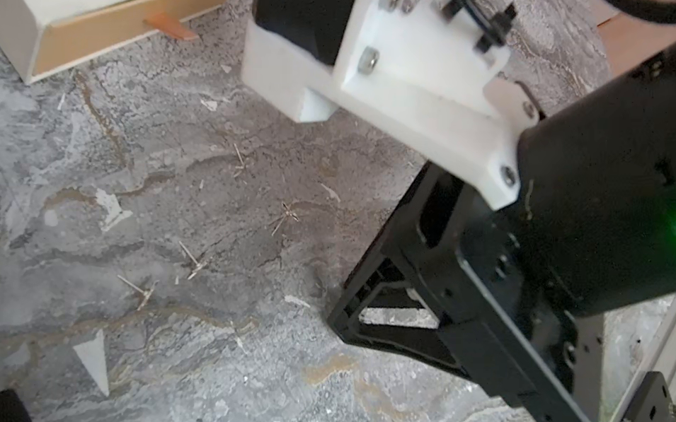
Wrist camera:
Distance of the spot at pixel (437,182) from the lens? ~5.8 inches.
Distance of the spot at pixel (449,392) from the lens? ~9.9 inches.
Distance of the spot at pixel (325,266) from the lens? ~8.6 inches.
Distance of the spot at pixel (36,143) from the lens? ~6.1 inches.
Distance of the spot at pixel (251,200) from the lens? ~7.9 inches.
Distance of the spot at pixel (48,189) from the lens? ~6.0 inches.
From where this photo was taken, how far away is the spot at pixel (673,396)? ~17.3 inches.
